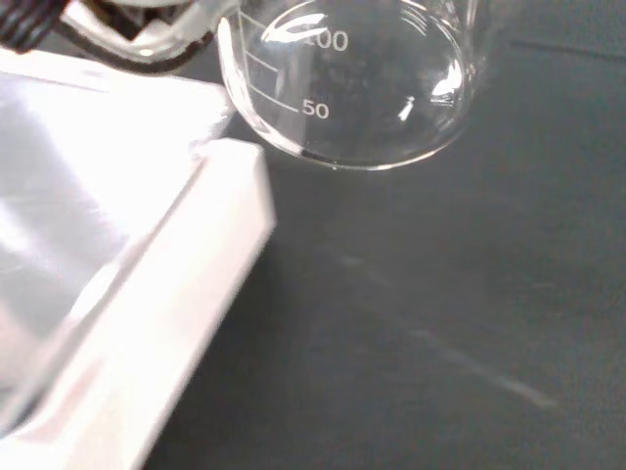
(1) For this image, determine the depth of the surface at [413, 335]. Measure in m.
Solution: 0.247 metres
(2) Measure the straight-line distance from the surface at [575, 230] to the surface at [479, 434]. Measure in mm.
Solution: 115 millimetres
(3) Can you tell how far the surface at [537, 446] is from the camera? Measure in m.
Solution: 0.215 metres
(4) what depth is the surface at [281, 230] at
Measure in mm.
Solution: 288 millimetres
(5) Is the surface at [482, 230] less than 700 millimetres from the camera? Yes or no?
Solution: yes
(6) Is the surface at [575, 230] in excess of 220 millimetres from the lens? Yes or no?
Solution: yes
